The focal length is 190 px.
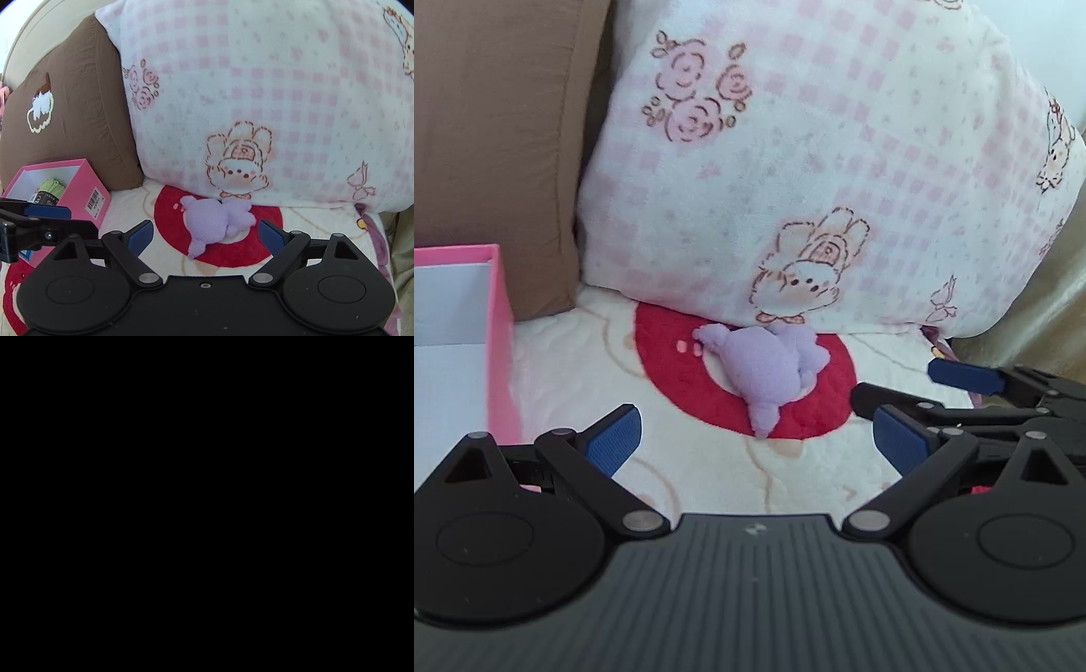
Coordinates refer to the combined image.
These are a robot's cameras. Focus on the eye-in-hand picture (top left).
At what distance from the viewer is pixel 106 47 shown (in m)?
0.246

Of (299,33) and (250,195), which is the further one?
(250,195)

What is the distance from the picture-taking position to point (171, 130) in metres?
0.282

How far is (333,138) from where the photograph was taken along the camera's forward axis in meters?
0.225

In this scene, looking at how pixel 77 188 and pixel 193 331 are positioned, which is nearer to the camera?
pixel 193 331

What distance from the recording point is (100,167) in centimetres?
33.2

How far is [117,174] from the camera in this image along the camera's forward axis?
353 millimetres

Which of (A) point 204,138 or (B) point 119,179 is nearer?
(A) point 204,138

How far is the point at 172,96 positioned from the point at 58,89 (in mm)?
237

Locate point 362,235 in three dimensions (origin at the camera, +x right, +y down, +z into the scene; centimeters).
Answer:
(26.2, 9.4, 23.2)

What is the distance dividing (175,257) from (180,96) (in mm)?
233

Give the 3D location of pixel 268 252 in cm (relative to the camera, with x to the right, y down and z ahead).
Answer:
(9.2, 10.7, 25.8)

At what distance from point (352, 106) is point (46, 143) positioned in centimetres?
55.6

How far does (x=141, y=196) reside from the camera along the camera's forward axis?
0.366 m

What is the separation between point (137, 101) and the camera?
27.0 cm

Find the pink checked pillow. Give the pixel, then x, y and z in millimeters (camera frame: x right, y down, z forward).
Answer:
[258, 90], at (69, -113, 221)

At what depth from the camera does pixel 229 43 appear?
0.192 metres

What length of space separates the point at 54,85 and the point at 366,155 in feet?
1.838
